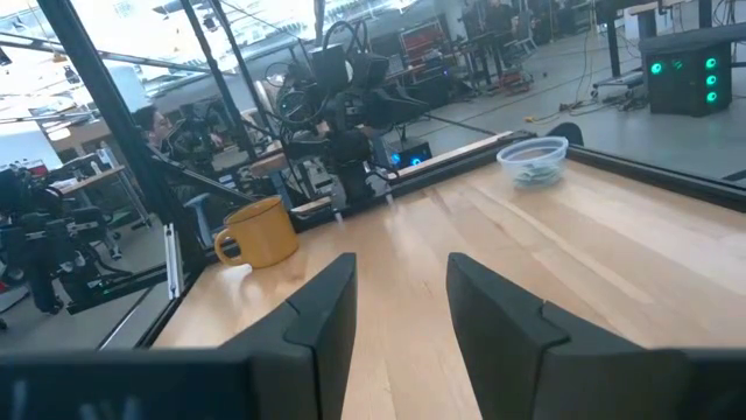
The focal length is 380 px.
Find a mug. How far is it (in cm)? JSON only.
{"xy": [260, 228], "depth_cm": 63.5}
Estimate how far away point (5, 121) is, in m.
3.994
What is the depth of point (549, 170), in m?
0.568
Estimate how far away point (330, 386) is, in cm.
6.7
